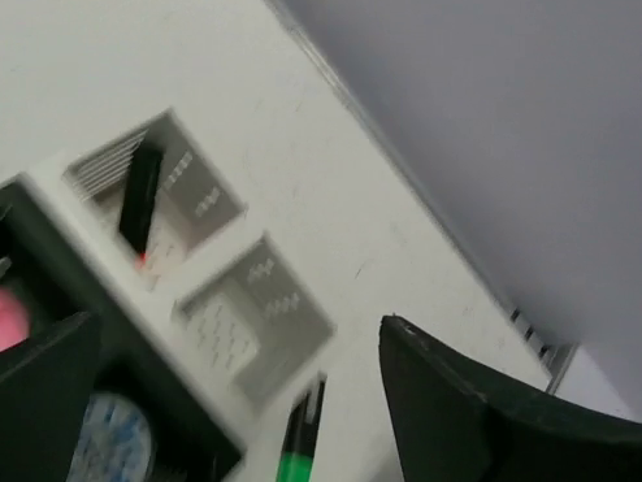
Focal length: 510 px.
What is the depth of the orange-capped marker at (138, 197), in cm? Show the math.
True size ≈ 2.1 cm
Edge pixels: (124, 195), (154, 200)
Size in pixels = sqrt((154 - 124)^2 + (200 - 195)^2) = 30 px
Depth = focal length * true size / size in pixels = 510 * 2.1 / 30 = 35.7 cm
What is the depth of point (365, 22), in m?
0.542
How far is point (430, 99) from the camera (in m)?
0.550
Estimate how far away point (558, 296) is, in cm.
60.0
